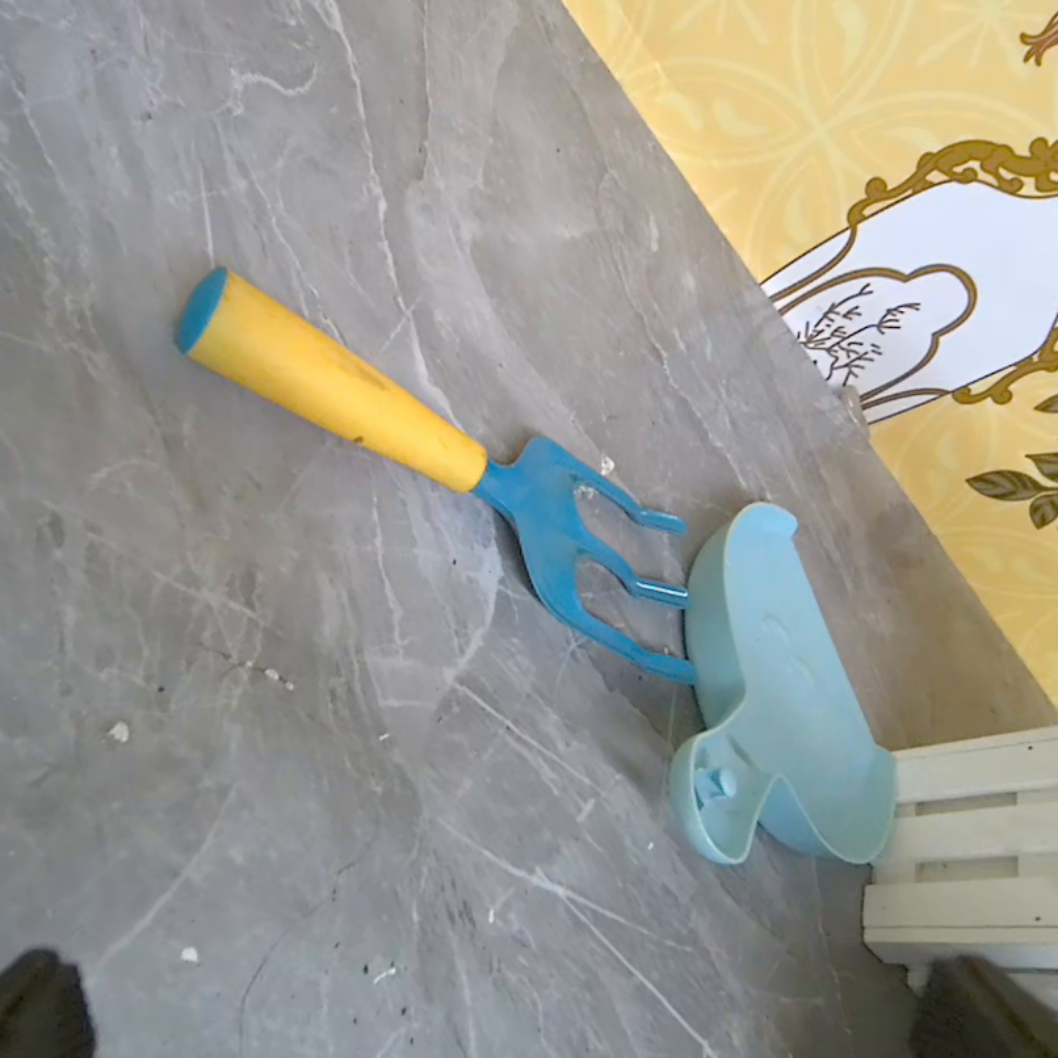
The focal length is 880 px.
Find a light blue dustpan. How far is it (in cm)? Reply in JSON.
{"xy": [739, 777], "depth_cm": 31.0}
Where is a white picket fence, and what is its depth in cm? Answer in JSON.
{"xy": [975, 886], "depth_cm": 36.1}
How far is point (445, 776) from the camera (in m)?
0.264
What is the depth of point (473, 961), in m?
0.250
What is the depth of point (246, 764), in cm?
22.4
